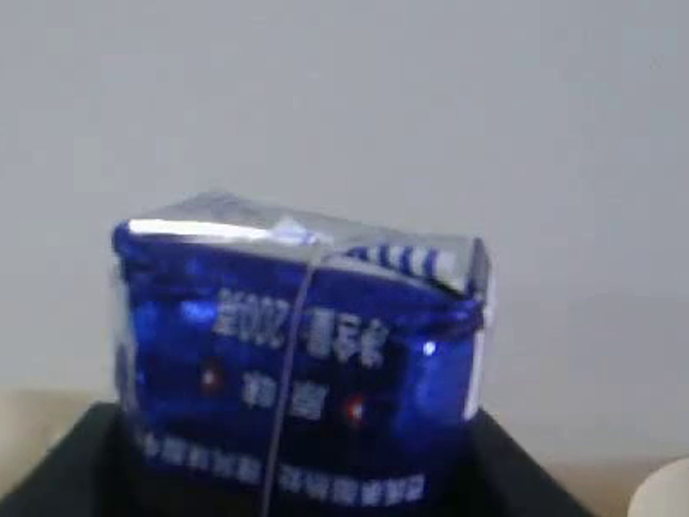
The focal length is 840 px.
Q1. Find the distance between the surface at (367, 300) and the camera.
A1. The surface at (367, 300) lies at roughly 9 centimetres from the camera.

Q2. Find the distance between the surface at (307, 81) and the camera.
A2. The surface at (307, 81) lies at roughly 36 centimetres from the camera.

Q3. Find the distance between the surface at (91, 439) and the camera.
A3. The surface at (91, 439) lies at roughly 10 centimetres from the camera.

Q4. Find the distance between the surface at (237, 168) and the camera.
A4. The surface at (237, 168) lies at roughly 39 centimetres from the camera.

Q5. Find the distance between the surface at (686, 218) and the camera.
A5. The surface at (686, 218) lies at roughly 34 centimetres from the camera.

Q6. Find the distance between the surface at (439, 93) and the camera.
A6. The surface at (439, 93) lies at roughly 34 centimetres from the camera.

